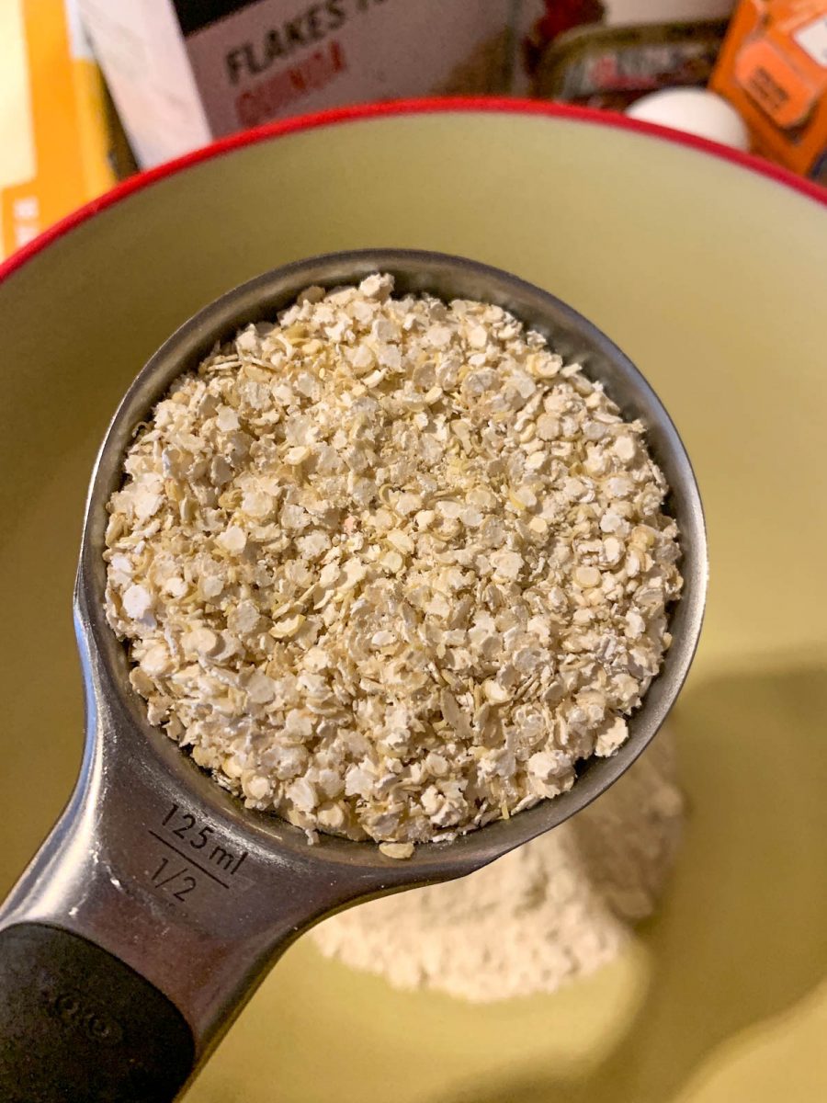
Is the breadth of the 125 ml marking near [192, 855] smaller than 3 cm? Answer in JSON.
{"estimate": true}
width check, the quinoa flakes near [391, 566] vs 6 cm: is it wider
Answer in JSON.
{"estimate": true}
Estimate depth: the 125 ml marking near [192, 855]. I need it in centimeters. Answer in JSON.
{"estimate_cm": 16.3}
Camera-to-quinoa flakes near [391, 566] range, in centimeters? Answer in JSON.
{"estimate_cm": 16.8}
